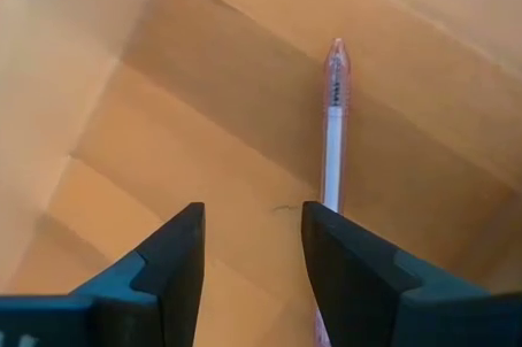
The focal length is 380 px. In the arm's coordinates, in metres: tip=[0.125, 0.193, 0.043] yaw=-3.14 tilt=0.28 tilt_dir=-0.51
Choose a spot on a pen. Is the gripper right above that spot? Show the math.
Pen: at (332, 129)
Going straight down, the gripper lands at: (278, 169)
Gap right in the image ≈ 0.021 m
Gap up in the image ≈ 0.020 m
Image right, in the arm's axes = (cos(yaw), sin(yaw)) = (cos(-3.14), sin(-3.14)) = (-1.000, -0.002)
Image up, in the arm's axes = (-sin(yaw), cos(yaw)) = (0.002, -1.000)
Move = gap right * image right + gap up * image up = 0.021 * (-1.000, -0.002) + 0.020 * (0.002, -1.000) = (-0.021, -0.020) m
New position = tip + move = (0.125, 0.193) + (-0.021, -0.020) = (0.104, 0.173) m
Distance to move = sqrt((-0.021)^2 + (-0.020)^2) = 0.029 m
Lined up (within 0.02 m)? 0.029 >= 0.02, so no
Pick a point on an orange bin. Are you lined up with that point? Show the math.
Orange bin: at (77, 118)
Going straight down, the gripper lands at: (278, 169)
Gap right in the image ≈ -0.095 m
Gap up in the image ≈ 0.019 m
Image right, in the arm's axes = (cos(yaw), sin(yaw)) = (cos(-3.14), sin(-3.14)) = (-1.000, -0.002)
Image up, in the arm's axes = (-sin(yaw), cos(yaw)) = (0.002, -1.000)
Move = gap right * image right + gap up * image up = -0.095 * (-1.000, -0.002) + 0.019 * (0.002, -1.000) = (0.095, -0.019) m
New position = tip + move = (0.125, 0.193) + (0.095, -0.019) = (0.220, 0.174) m
Distance to move = sqrt(0.095^2 + (-0.019)^2) = 0.097 m
Lined up (within 0.02 m)? 0.097 >= 0.02, so no
